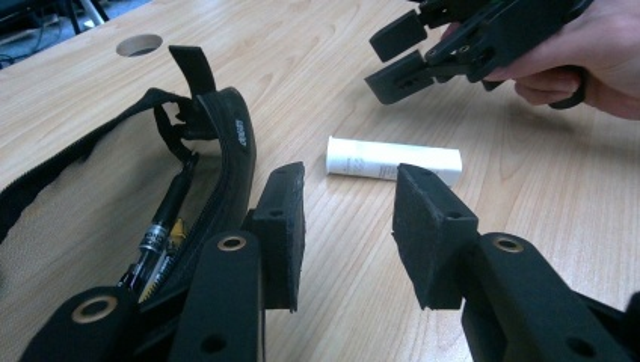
* **measured depth of the pen near (162, 220):** 199 mm
* **measured depth of the point at (583, 273):** 184 mm
* **d(the pen near (162, 220), the point at (619, 278)):** 266 mm
* **depth reading for the point at (504, 52):** 188 mm
* **the point at (210, 89) z-depth:** 212 mm
* **the point at (553, 127) observed depth:** 261 mm
* **range to the point at (325, 239):** 202 mm
* **measured depth of the point at (619, 278):** 182 mm
